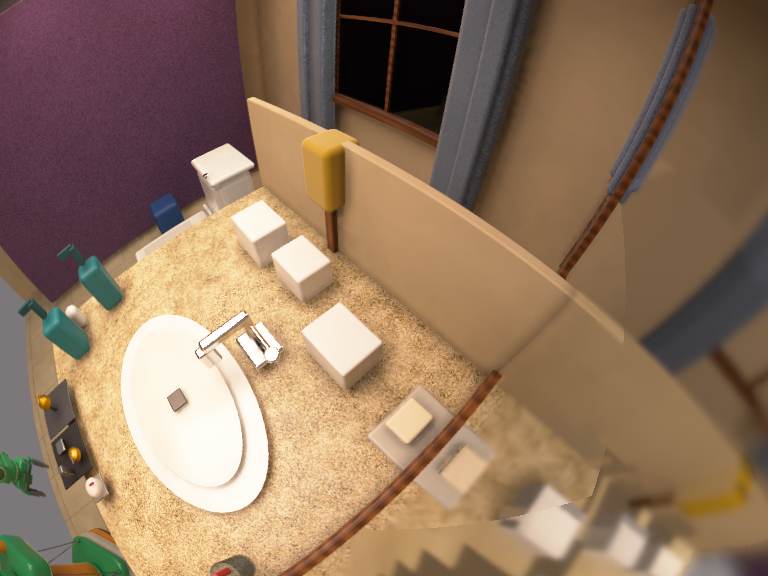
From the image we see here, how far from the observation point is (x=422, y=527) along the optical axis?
0.210m

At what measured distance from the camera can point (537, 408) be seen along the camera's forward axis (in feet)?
0.751

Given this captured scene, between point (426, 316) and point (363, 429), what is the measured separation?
357 mm

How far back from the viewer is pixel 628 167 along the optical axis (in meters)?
0.674

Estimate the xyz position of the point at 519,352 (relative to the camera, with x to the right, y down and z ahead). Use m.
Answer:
(0.313, 0.149, 0.653)

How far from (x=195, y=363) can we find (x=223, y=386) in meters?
0.114

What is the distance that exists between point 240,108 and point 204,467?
271.5 cm

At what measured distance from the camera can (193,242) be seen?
101.9 cm

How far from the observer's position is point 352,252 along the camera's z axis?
0.973 metres

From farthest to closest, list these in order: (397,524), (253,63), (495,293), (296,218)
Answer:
1. (253,63)
2. (296,218)
3. (495,293)
4. (397,524)

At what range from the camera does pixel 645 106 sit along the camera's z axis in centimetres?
56.6

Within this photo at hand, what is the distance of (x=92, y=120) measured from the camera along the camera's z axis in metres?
1.242

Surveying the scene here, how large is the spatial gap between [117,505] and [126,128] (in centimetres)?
240.3

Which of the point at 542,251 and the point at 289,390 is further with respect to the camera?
the point at 542,251

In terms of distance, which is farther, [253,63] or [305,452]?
[253,63]

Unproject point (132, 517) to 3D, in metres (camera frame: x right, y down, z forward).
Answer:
(-0.672, 0.613, 0.456)

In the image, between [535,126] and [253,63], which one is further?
[253,63]

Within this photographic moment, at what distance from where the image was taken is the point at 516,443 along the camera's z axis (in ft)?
0.677

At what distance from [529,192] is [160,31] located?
267.8 centimetres

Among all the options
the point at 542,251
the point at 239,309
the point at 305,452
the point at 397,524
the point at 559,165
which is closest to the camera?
the point at 397,524

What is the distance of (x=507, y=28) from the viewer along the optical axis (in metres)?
0.771

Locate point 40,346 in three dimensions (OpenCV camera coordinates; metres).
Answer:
(-2.960, 0.504, 1.408)

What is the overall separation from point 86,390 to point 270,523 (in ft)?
2.441
